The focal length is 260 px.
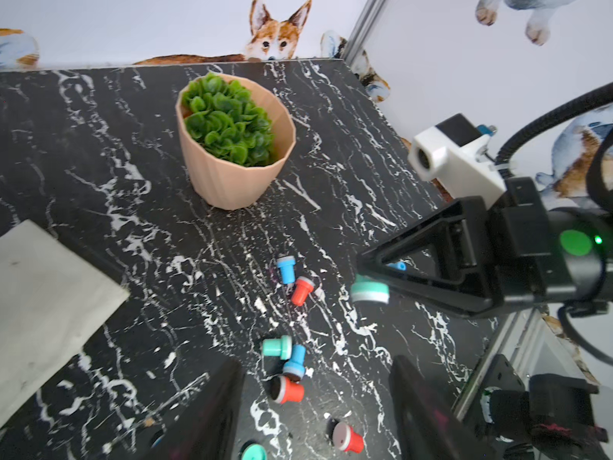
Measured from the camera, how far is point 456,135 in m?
0.198

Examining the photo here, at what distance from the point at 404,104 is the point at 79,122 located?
667mm

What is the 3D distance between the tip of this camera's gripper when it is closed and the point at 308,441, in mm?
285

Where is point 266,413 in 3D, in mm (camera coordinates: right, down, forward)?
(-46, 200, 306)

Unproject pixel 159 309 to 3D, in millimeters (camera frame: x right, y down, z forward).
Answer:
(-169, 85, 308)

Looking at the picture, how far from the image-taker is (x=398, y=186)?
567 mm

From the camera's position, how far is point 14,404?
0.775 ft

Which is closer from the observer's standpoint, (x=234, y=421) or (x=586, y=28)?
(x=234, y=421)

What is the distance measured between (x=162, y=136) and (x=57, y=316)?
250 mm

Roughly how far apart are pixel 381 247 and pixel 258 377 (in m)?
0.235

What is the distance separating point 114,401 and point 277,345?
0.164m

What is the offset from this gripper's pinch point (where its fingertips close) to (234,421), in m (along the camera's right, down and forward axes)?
(-0.025, 0.001, -0.022)

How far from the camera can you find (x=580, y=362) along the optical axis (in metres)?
0.551

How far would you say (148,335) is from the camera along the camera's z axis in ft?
0.964

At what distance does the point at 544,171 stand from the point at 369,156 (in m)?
0.348

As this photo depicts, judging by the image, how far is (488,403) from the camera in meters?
0.402

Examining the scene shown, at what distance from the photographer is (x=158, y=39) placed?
0.447 metres

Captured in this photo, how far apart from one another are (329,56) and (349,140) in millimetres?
299

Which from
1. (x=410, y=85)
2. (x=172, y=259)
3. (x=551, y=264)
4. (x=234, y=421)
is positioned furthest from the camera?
(x=410, y=85)

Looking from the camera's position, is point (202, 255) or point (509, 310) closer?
point (509, 310)

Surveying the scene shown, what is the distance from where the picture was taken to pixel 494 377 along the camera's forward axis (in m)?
0.443

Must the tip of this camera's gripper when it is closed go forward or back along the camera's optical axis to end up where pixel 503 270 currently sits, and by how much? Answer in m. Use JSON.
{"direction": "forward", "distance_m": 0.044}

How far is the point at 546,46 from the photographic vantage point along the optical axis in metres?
0.427

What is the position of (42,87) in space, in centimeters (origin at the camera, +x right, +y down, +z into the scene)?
(-35.4, -18.0, 35.9)

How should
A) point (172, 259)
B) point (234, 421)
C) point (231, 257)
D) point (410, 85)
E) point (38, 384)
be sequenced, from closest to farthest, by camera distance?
1. point (234, 421)
2. point (38, 384)
3. point (172, 259)
4. point (231, 257)
5. point (410, 85)

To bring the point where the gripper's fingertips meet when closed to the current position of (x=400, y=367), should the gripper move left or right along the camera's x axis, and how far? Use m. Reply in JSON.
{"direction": "right", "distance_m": 0.027}

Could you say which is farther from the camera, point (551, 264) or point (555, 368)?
point (555, 368)
